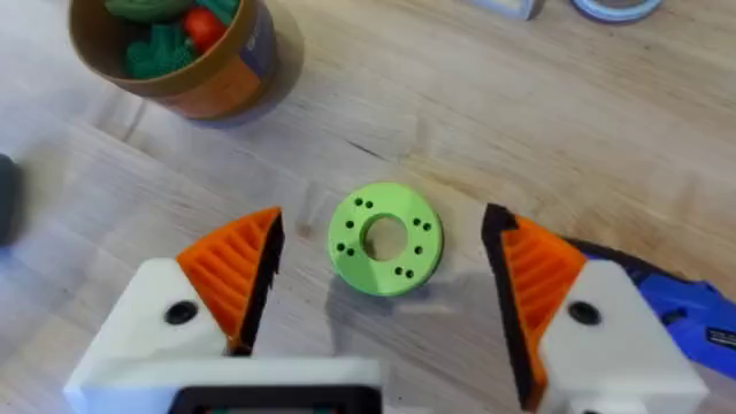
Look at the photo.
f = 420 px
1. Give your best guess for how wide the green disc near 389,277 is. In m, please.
0.088 m
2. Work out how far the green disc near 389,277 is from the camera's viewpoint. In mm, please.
317 mm
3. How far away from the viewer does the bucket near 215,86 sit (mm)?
320 mm
